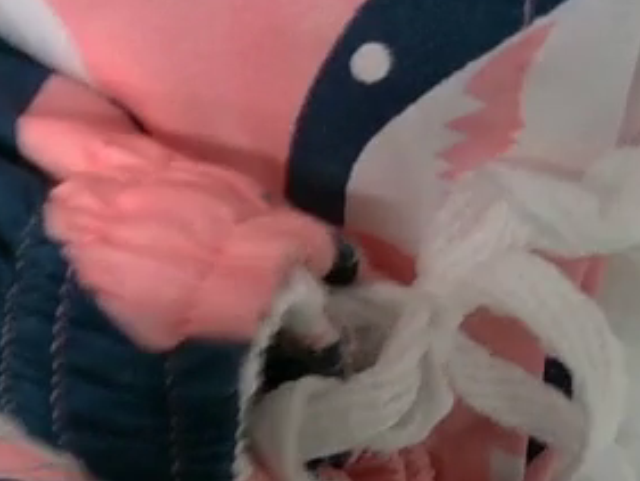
Operator: distance between pixel (483, 96) and the white drawstring located at (458, 404)?
Robot: About 37 mm
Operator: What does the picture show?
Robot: A close-up of bunched pink, navy and white patterned fabric with a stitched navy band and a white cord tied in a bow.
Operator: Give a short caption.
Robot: Patterned fabric with tied white cord
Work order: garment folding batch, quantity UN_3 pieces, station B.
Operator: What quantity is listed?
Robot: UN_3 pieces
